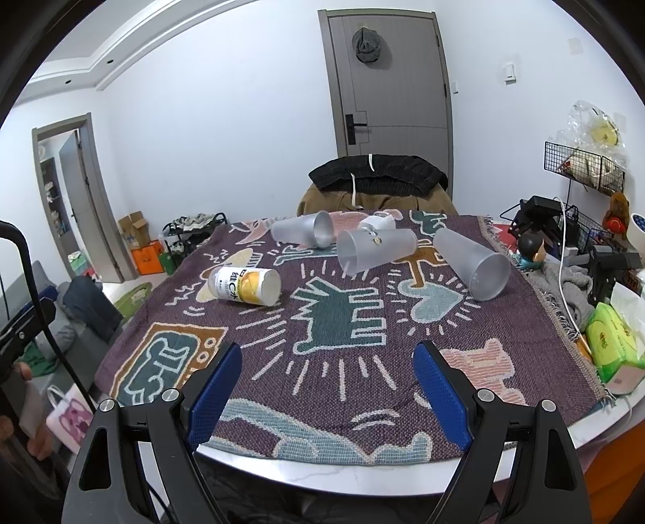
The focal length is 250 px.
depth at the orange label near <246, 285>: 39.1 centimeters
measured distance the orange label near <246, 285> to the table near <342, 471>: 30.6 centimeters
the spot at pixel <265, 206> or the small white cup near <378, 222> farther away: the spot at pixel <265, 206>
